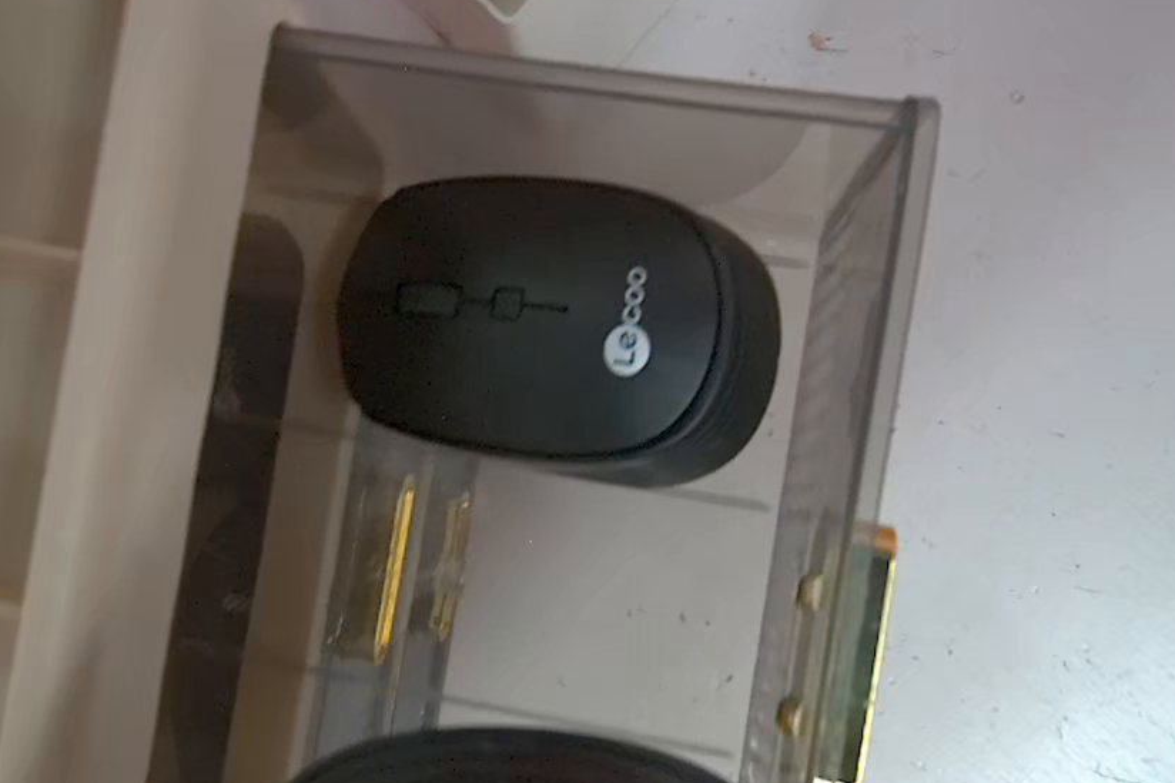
Question: Length of the black mouse at pixel (558, 324) (longest side)? Give it in m. Digits only.
Answer: 0.10

Question: In this image, is the black mouse at pixel (558, 324) narrower than 0.093 m? Answer yes or no.
Answer: Yes.

